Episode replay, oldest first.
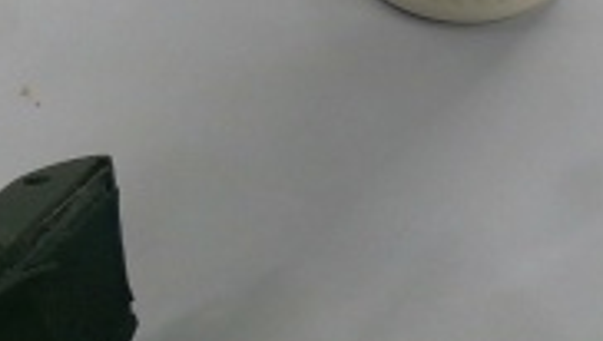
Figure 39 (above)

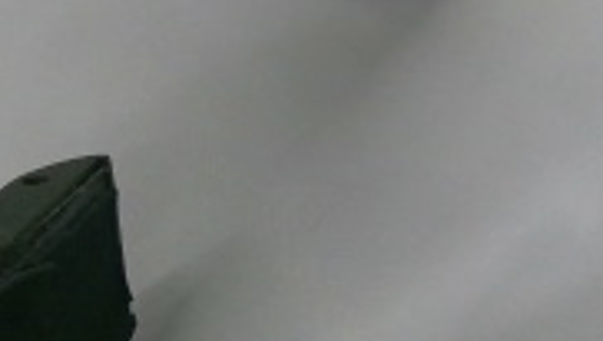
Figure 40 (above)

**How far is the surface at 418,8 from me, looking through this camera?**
about 14 cm

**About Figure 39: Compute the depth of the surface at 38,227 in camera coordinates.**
about 8 cm

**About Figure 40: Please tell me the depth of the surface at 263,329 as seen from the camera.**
about 11 cm

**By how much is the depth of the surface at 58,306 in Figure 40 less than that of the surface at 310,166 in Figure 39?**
6 cm

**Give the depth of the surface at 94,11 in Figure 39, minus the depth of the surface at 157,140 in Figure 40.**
3 cm

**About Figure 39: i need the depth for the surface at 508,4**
about 15 cm

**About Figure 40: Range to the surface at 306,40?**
about 14 cm

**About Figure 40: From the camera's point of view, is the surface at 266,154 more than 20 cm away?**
no

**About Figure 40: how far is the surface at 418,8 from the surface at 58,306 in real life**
about 9 cm

